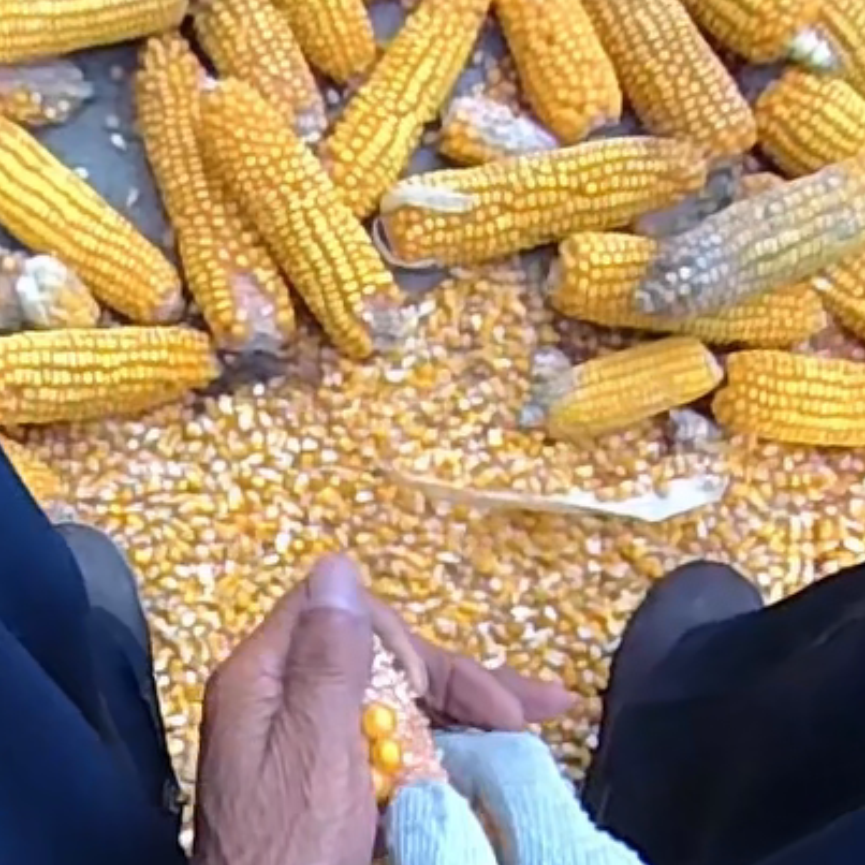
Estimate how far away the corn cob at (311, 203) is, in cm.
65.0
